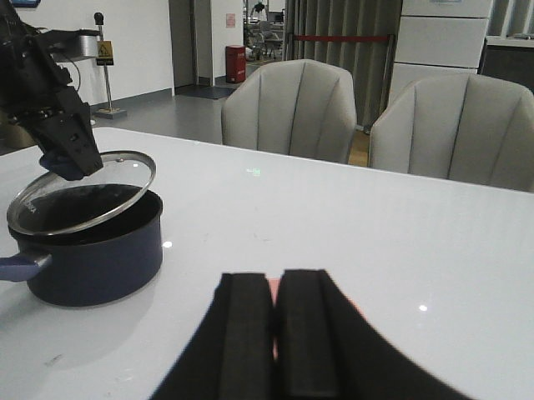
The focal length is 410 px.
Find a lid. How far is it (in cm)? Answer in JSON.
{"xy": [54, 206], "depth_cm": 48.4}
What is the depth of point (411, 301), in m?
0.500
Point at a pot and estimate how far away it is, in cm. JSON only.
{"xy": [78, 262], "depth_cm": 43.6}
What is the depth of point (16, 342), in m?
0.419
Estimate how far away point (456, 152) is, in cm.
126.0
